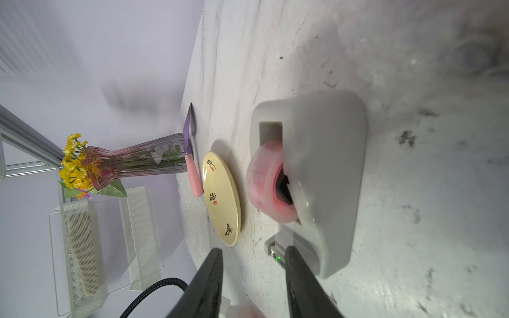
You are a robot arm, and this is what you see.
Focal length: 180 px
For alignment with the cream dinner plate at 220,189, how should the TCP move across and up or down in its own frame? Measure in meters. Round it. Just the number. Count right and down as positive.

(-0.06, 0.12)

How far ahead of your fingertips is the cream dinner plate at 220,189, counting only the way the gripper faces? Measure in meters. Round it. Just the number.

0.22

